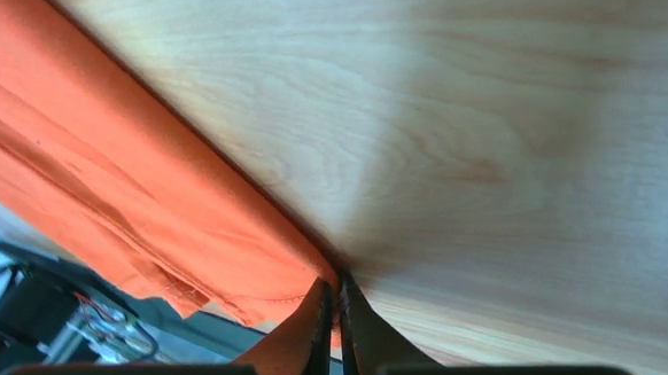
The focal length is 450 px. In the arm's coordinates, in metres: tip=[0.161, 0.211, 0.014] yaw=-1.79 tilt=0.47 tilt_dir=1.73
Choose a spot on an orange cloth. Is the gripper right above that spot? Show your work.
Orange cloth: at (84, 154)
Where the gripper would land: (339, 280)
Gap right in the image ≈ -0.099 m
Gap up in the image ≈ 0.017 m
Image right, in the arm's axes = (cos(yaw), sin(yaw)) = (cos(-1.79), sin(-1.79)) = (-0.217, -0.976)
Image up, in the arm's axes = (-sin(yaw), cos(yaw)) = (0.976, -0.217)
Move = gap right · image right + gap up · image up = -0.099 · (-0.217, -0.976) + 0.017 · (0.976, -0.217) = (0.038, 0.093) m
New position = tip + move = (0.161, 0.211) + (0.038, 0.093) = (0.199, 0.304) m
Distance to move = √(0.038² + 0.093²) = 0.100 m
Lined up (within 0.02 m)? 0.100 ≥ 0.02, so no
